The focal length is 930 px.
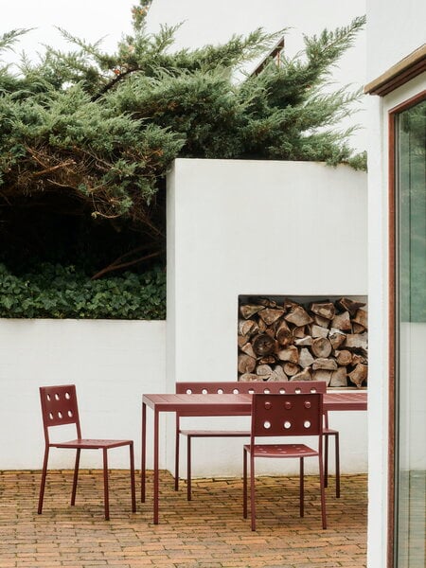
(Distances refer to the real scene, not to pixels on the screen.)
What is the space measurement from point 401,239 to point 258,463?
505cm

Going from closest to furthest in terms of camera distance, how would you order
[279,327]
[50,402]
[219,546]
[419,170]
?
[419,170] < [219,546] < [50,402] < [279,327]

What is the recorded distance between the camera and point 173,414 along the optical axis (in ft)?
31.3

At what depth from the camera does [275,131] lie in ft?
32.9

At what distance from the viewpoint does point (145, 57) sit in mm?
10320

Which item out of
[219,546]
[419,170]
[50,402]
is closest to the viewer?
[419,170]

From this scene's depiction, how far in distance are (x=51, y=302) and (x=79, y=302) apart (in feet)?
0.97

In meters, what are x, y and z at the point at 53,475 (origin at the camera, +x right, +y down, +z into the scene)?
(-1.58, 1.90, 9.25)

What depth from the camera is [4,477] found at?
30.0 ft

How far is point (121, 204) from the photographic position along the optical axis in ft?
30.8

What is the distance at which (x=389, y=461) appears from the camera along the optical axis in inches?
187

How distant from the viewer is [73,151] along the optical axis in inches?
366

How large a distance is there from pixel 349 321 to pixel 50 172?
339 centimetres

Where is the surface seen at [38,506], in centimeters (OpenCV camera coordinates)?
(-142, 181, 757)

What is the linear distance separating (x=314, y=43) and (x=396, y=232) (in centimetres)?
592

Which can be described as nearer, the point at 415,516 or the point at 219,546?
the point at 415,516

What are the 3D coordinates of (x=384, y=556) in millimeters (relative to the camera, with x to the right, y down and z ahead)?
(882, 1397, 4789)

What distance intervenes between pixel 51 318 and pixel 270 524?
3.64 m

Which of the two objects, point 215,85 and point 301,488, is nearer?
point 301,488

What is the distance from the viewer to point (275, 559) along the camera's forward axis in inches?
239

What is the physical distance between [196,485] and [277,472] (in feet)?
3.13

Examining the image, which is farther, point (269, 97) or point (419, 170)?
point (269, 97)

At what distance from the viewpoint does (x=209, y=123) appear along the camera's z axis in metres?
9.91
